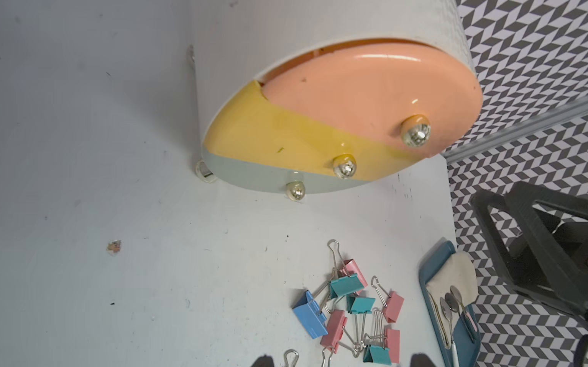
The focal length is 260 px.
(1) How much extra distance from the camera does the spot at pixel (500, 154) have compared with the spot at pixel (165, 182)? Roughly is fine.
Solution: The spot at pixel (500, 154) is farther by 0.45 meters.
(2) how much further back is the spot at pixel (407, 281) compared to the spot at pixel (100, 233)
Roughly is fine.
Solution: Something like 0.26 meters.
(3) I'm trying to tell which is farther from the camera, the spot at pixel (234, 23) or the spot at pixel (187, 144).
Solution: The spot at pixel (187, 144) sits farther back.
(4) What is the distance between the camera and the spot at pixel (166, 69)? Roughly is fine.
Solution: 0.32 meters from the camera.
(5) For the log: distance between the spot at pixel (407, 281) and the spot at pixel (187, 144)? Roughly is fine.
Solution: Looks like 0.47 meters.
